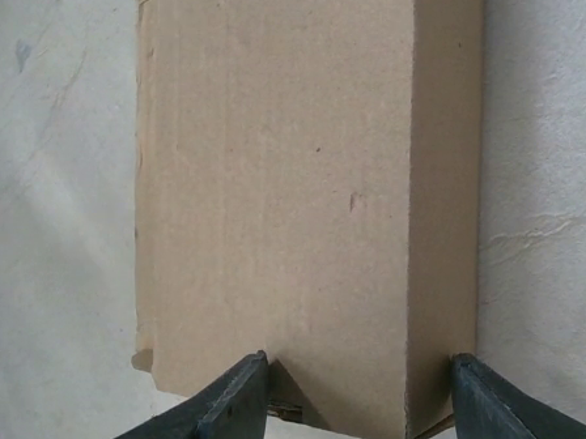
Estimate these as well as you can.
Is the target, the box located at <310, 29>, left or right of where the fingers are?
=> Left
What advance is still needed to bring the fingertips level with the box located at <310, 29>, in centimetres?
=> About 5.7 centimetres
